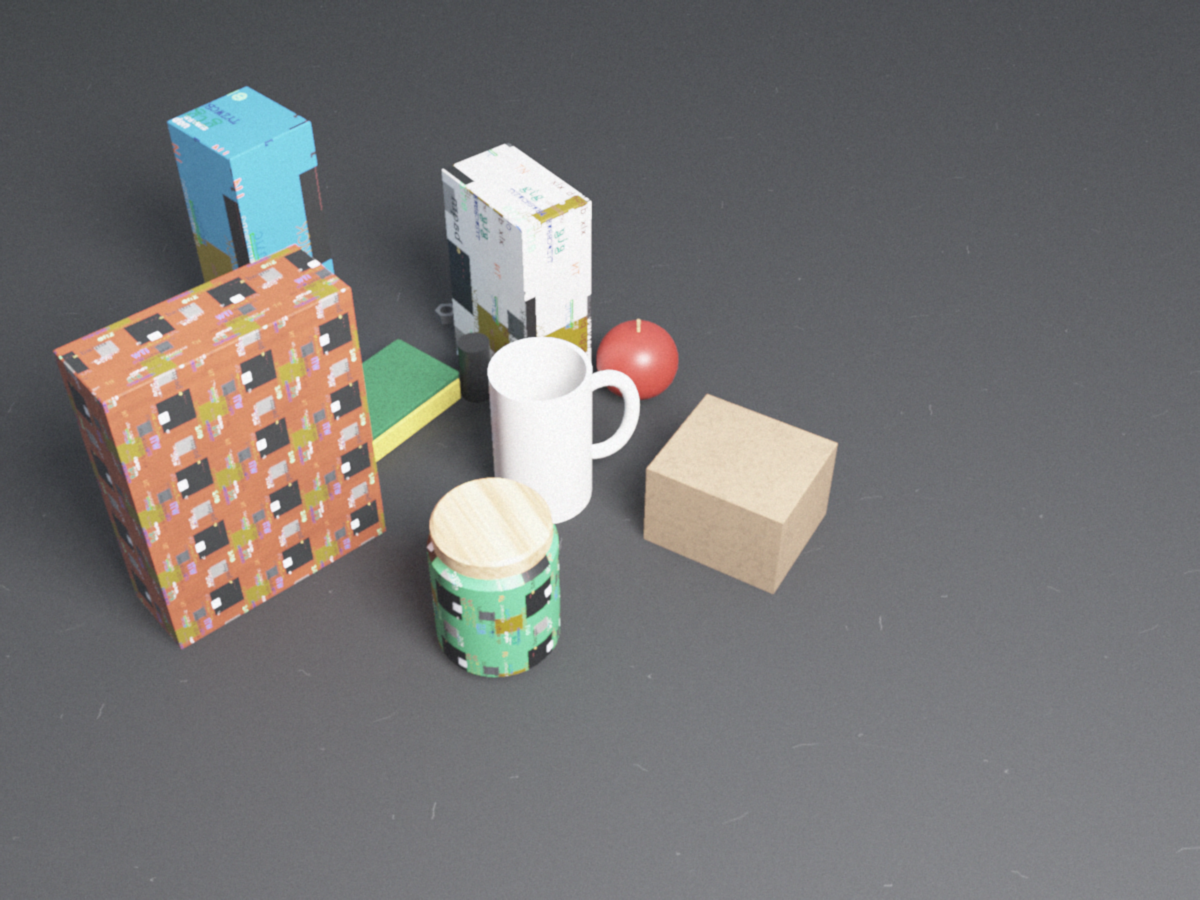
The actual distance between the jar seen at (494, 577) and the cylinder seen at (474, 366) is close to 271 mm.
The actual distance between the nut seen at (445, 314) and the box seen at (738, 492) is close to 346 mm.
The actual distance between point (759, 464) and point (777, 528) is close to 53 mm.
